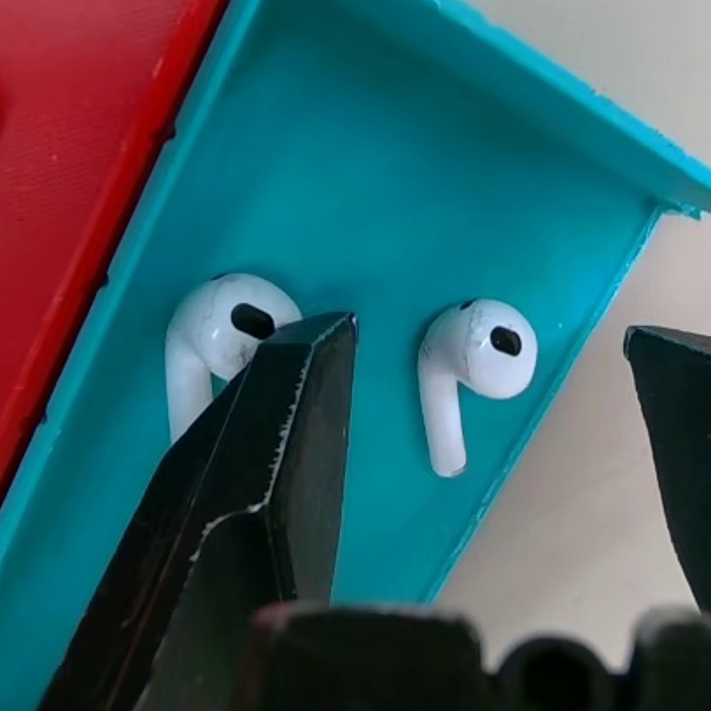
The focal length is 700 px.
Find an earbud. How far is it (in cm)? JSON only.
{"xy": [478, 345], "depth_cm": 10.7}
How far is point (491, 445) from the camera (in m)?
0.12
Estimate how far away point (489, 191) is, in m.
0.11
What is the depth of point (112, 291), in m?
0.07
